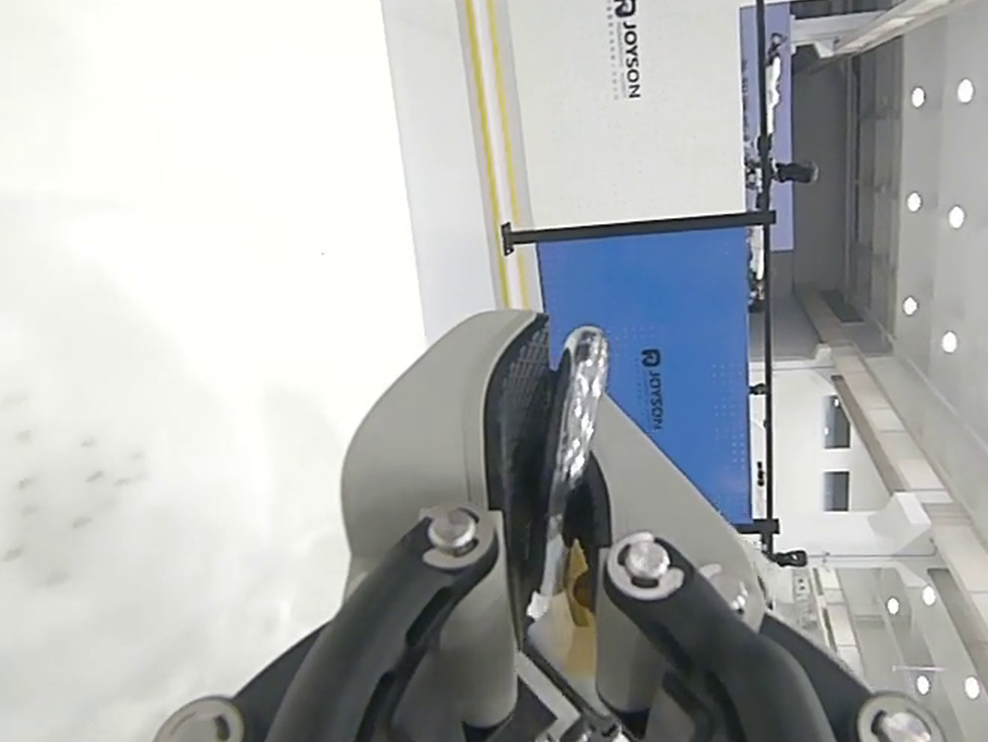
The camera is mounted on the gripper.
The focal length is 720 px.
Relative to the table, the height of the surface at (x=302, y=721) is 8 inches.
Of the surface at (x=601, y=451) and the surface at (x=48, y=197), the surface at (x=601, y=451) is higher.
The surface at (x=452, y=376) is 8 inches above the table.
